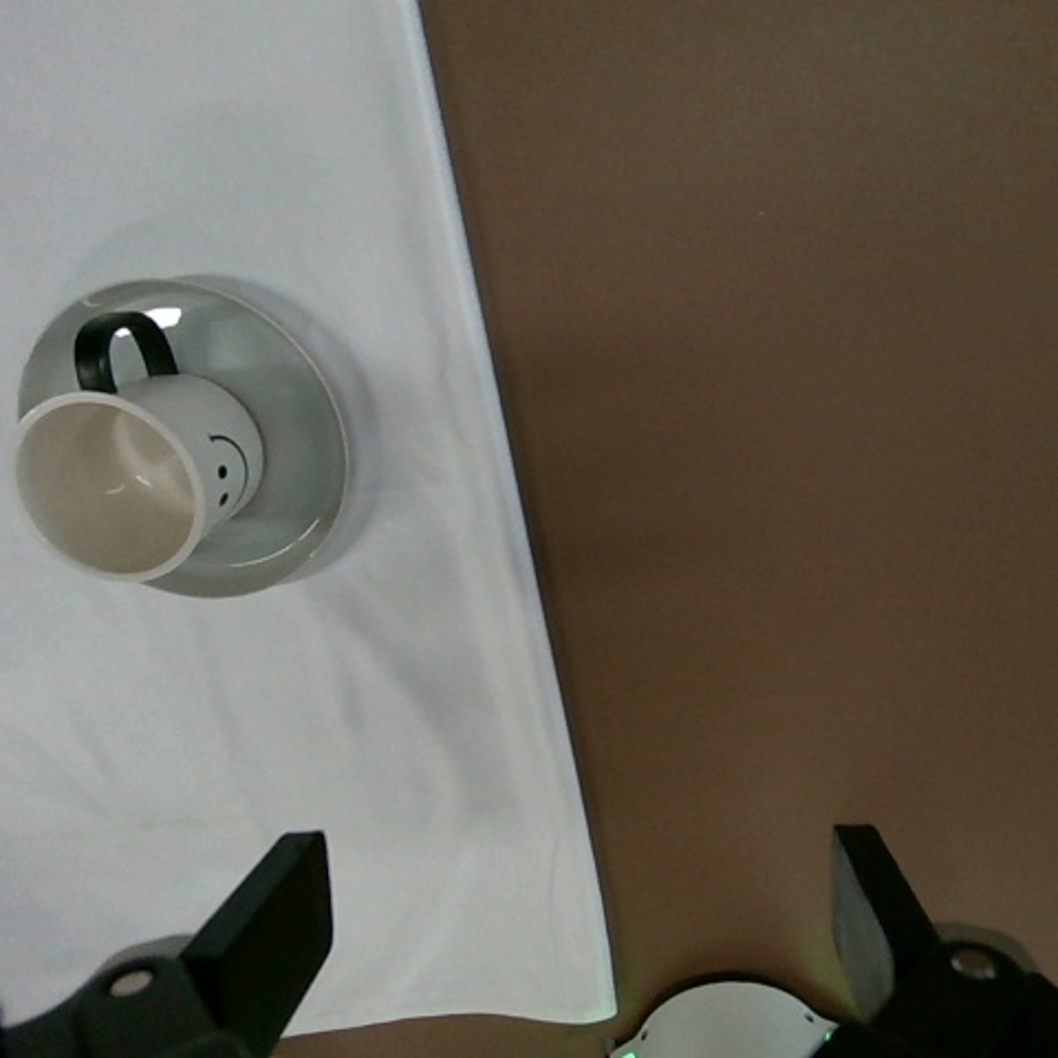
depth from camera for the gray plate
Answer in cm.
Its depth is about 46.2 cm.
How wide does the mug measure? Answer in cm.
Probably around 11.2 cm.
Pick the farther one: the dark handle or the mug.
Farther: the mug
